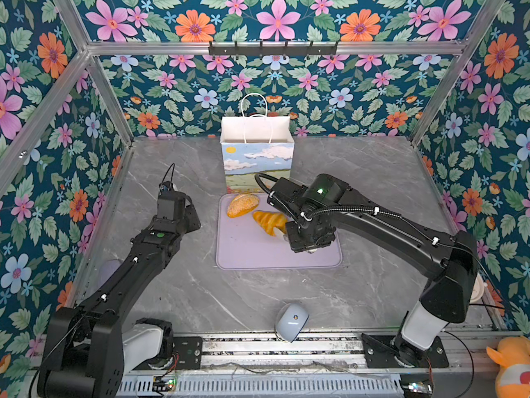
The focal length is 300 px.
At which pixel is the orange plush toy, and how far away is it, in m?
(519, 374), 0.661 m
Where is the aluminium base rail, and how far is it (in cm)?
(312, 352), 77.1 cm
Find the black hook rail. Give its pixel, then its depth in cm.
(236, 51), 93.9 cm
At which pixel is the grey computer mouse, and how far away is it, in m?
(291, 318), 0.726 m
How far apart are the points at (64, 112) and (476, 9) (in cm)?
124.1
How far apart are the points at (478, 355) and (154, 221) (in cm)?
88.2
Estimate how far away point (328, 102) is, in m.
1.139
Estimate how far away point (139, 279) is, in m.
0.537
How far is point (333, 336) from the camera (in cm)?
79.2
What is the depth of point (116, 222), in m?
1.001
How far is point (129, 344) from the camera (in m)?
0.531
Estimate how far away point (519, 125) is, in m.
0.779
